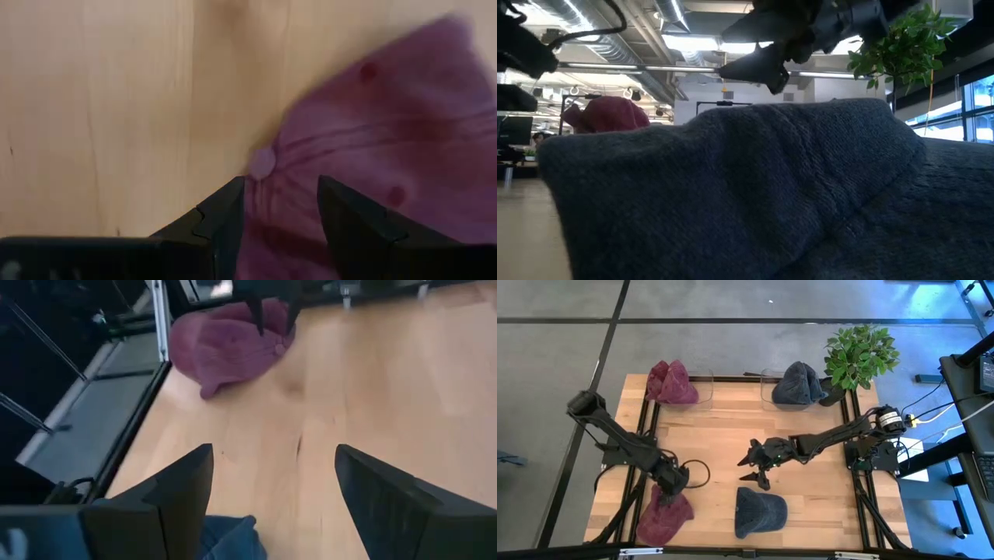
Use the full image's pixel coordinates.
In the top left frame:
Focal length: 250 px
tcp to the maroon fabric at (373,156) along the approach axis, how far
Tell me briefly. Answer: Roughly 2.6 cm ahead of the tips.
What's the horizontal offset of the maroon fabric at (373,156) from the tool tip in this view? Tell me briefly. Answer: Probably 5.5 cm to the right.
